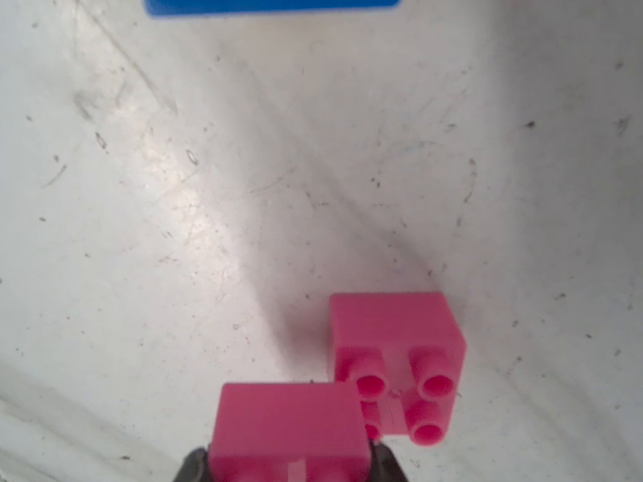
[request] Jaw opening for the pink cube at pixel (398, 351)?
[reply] The pink cube at pixel (398, 351): about 1.3 in.
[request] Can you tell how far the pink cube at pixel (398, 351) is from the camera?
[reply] It's 4.1 in away.
